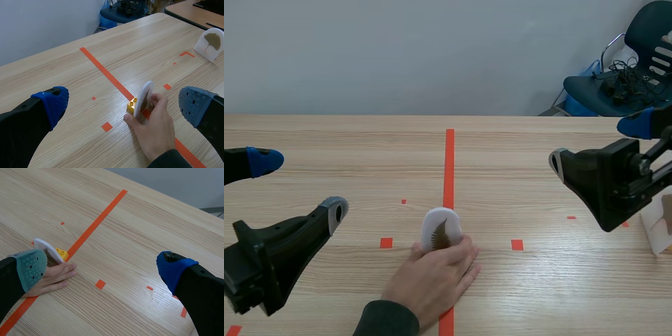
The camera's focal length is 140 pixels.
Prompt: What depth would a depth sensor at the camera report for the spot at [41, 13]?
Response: 95.2 cm

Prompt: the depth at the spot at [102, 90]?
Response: 40.0 cm

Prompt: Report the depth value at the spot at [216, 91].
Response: 40.1 cm

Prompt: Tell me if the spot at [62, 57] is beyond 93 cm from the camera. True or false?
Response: false

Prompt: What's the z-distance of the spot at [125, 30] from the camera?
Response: 63.1 cm

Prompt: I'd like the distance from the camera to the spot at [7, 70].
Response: 44.6 cm

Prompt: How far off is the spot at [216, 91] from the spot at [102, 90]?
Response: 33.7 cm

